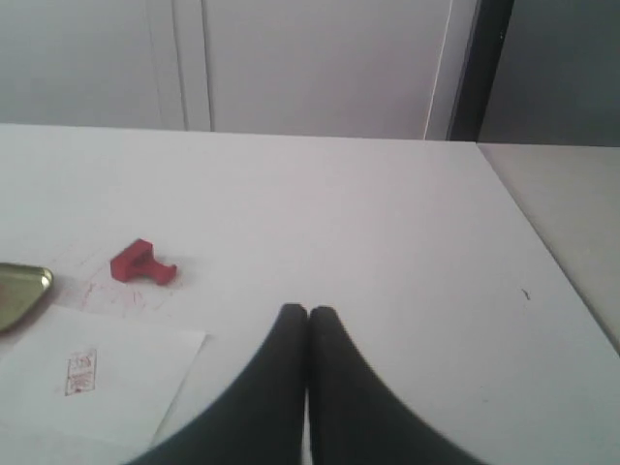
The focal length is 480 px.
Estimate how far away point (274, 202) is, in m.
0.58
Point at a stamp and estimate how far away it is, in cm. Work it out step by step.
Position in the image: (141, 264)
Endpoints: (143, 278), (145, 240)
Apparent span = √((145 − 143)² + (278 − 240)²) = 38 px
Real span ≈ 3.7 cm
Depth = focal length × real span ÷ apparent span = 480 × 3.7 ÷ 38 = 46.7 cm
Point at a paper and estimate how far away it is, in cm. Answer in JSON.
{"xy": [107, 378], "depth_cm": 37.2}
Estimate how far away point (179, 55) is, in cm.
78.2
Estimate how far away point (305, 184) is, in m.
0.62
